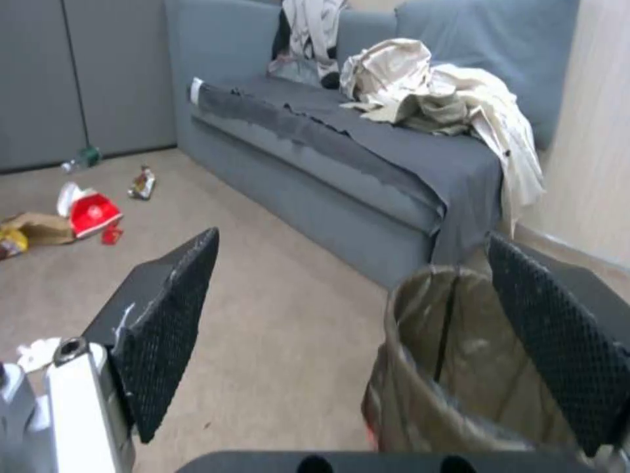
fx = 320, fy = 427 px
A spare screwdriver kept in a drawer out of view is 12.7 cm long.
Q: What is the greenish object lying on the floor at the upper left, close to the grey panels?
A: It is a plastic bottle.
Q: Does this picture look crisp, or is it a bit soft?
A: It looks a bit soft, with fine details blurred.
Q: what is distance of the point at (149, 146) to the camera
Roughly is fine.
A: about 159 centimetres
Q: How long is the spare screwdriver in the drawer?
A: 12.7 cm
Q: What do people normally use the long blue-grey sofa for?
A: It is normally used for sitting or lounging.
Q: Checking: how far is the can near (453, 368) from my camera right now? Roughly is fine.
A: about 51 centimetres
